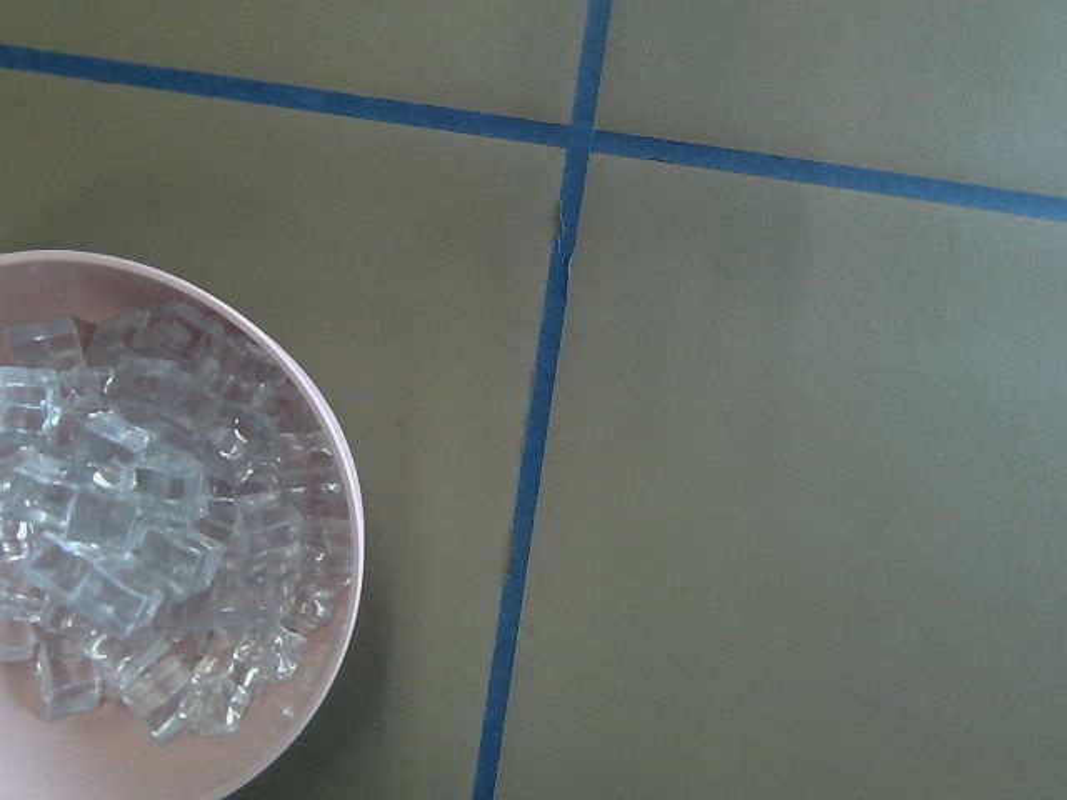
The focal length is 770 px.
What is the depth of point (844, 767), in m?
0.366
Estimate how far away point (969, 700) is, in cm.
36.3
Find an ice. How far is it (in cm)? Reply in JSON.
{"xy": [50, 342], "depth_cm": 30.6}
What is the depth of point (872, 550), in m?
0.359
